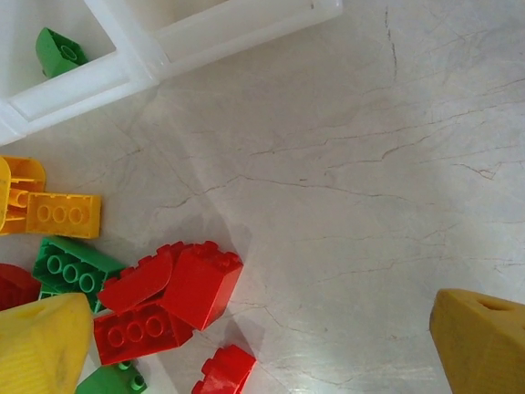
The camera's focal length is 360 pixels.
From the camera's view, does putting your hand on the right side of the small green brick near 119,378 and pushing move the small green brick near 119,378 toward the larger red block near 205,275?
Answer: No
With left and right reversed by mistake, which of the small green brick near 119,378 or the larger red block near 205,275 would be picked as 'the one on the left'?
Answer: The larger red block
